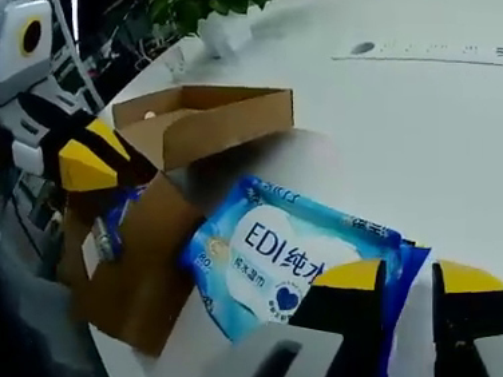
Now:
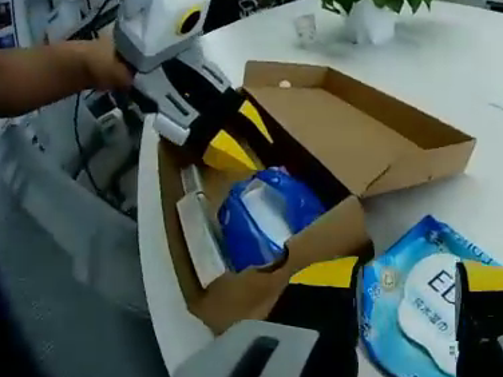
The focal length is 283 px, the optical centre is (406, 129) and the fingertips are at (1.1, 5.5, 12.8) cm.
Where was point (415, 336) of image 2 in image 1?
[241, 298]
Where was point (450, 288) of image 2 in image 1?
[263, 239]
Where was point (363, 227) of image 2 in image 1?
[192, 205]
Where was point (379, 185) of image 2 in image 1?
[174, 155]
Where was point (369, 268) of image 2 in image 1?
[194, 240]
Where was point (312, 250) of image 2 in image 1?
[143, 236]
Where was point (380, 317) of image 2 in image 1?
[217, 287]
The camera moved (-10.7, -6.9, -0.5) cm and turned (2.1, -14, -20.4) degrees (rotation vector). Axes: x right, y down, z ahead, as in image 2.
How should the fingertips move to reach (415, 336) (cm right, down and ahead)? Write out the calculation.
In image 1: (241, 298)
Lens distortion: too large to triangulate
Depth by eye ≈ 15.9 cm
Right of the camera ≈ 0.6 cm
Down from the camera ≈ 14.5 cm
Offset = (right, down, depth) - fingertips = (0.6, 14.5, 15.9) - (1.1, 5.5, 12.8) = (-0.5, 9.0, 3.1) cm
If I closed now, would that point be between the fingertips? no
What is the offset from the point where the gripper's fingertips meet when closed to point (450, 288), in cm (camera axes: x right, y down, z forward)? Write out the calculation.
In image 1: (263, 239)
Lens distortion: too large to triangulate
Depth by eye ≈ 18.5 cm
Right of the camera ≈ 3.2 cm
Down from the camera ≈ 11.8 cm
Offset = (right, down, depth) - fingertips = (3.2, 11.8, 18.5) - (1.1, 5.5, 12.8) = (2.1, 6.3, 5.7) cm
If I closed now, would that point be between the fingertips? no
